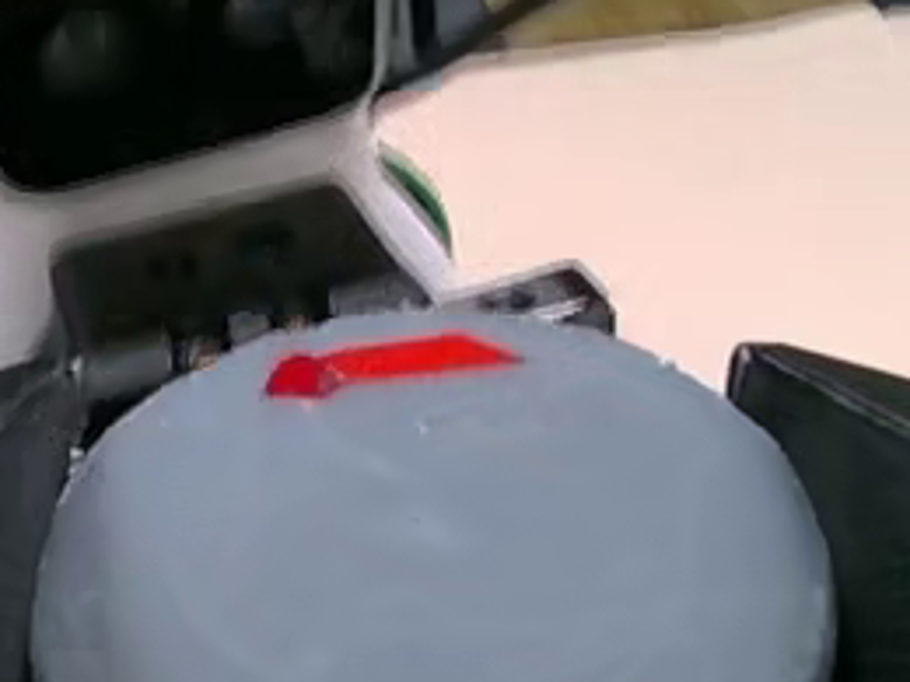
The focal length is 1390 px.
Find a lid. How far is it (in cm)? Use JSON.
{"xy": [432, 638], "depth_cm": 7.5}
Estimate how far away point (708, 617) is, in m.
0.075
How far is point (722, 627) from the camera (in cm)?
7.4
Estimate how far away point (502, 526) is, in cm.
8.1
